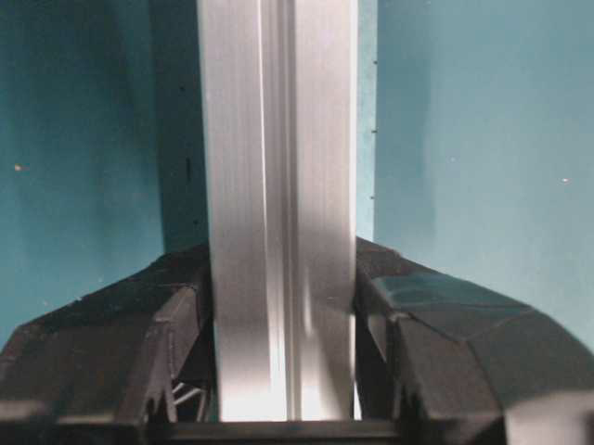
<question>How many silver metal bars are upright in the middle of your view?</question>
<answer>Just one.</answer>
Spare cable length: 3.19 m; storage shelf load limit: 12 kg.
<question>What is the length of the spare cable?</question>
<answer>The spare cable is 3.19 m long.</answer>
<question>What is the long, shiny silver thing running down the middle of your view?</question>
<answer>It looks like a straight metal bar or rail.</answer>
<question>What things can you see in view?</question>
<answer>I can see a silver metal bar, a teal surface behind it, and the dark jaws of my gripper.</answer>
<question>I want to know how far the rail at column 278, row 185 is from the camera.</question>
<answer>0.12 m</answer>
